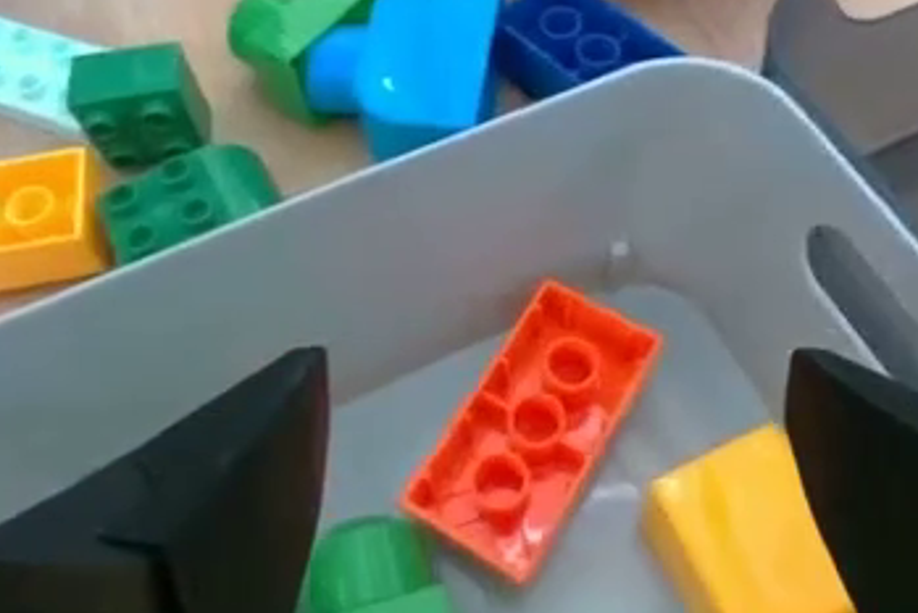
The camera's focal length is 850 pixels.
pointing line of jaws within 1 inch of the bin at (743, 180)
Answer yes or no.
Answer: No
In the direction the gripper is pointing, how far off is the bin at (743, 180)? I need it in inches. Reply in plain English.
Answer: About 3.1 inches.
